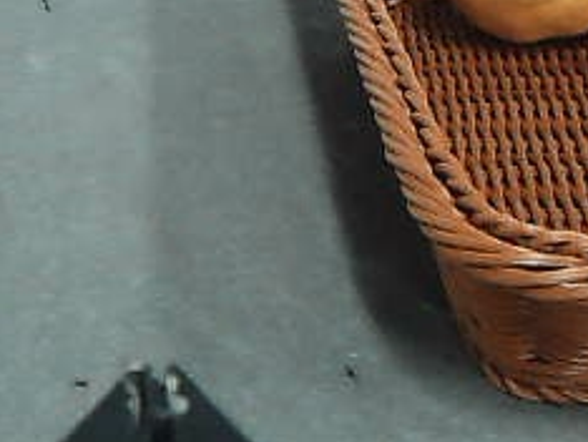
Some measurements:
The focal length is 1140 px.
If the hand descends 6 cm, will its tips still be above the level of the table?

Yep

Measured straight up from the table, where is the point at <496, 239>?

5.4 cm

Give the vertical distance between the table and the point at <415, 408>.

0.0 cm

